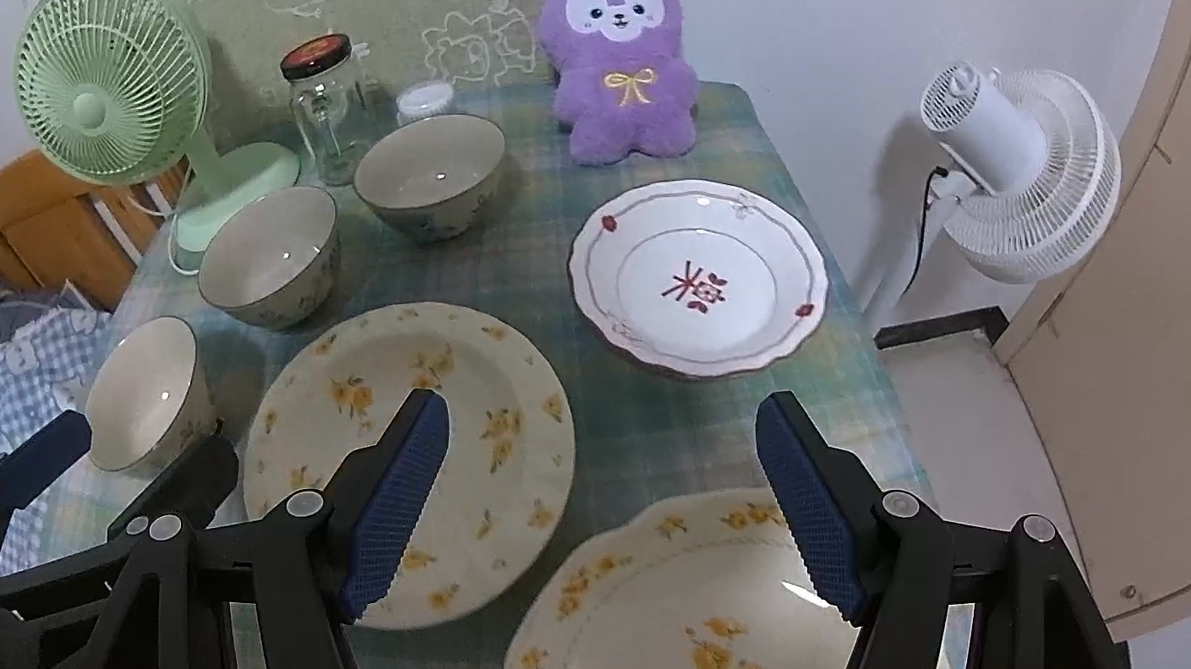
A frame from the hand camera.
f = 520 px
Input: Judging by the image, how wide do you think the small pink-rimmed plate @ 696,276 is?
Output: 0.176 meters
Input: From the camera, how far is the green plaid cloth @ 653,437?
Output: 0.298 meters
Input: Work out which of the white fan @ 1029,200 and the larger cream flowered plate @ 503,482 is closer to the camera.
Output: the larger cream flowered plate
